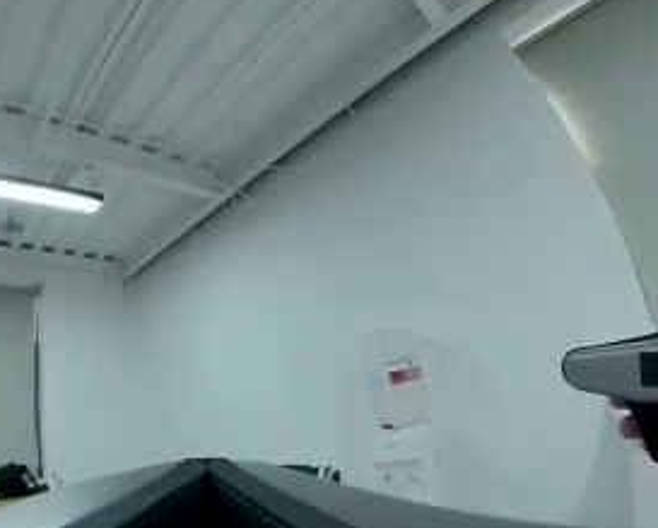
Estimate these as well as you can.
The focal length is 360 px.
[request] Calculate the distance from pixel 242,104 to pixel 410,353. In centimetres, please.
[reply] 177.8 cm
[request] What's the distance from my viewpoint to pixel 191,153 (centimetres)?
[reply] 247.7 cm
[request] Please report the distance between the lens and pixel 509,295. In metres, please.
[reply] 1.740 m
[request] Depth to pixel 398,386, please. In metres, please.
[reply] 1.683 m
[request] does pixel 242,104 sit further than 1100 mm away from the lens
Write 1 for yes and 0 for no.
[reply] 1
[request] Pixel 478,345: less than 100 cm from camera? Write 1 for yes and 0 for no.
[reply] 0
